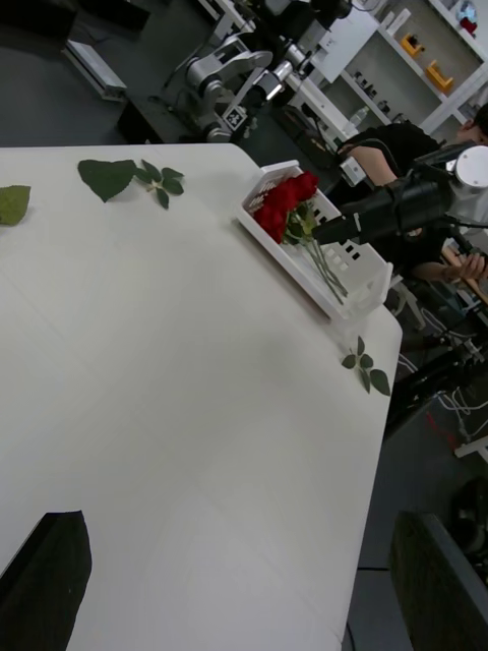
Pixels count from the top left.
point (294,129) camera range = 485.7cm
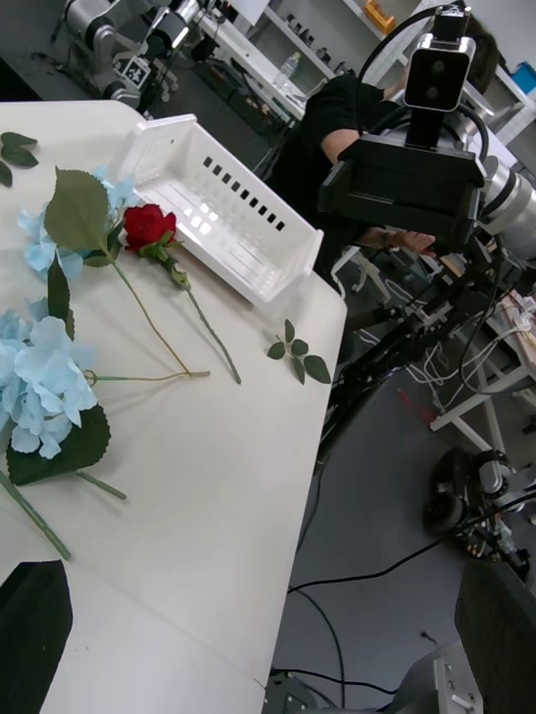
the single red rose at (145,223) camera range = 64.3cm
